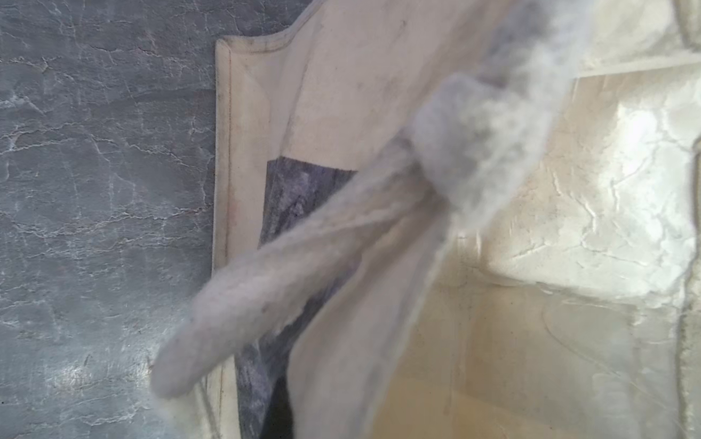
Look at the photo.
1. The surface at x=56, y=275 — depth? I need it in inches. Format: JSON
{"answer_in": 9.6}
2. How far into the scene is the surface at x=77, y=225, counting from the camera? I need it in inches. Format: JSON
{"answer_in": 9.7}
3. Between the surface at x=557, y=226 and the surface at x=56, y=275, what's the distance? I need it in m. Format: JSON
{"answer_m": 0.363}
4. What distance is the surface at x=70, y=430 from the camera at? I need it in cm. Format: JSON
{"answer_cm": 26.3}
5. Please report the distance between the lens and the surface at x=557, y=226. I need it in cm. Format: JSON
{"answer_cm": 27.1}
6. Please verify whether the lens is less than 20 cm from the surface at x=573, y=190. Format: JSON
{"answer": false}
